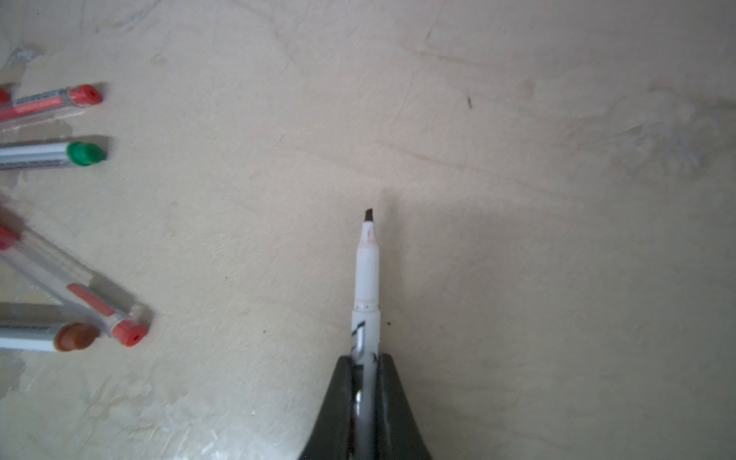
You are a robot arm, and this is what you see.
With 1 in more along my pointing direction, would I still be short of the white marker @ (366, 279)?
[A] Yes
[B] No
B
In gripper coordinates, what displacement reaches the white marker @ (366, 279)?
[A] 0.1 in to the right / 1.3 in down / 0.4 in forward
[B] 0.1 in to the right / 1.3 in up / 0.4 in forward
B
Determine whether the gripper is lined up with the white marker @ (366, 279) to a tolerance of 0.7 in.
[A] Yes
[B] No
B
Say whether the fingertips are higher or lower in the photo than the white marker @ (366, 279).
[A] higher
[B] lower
B
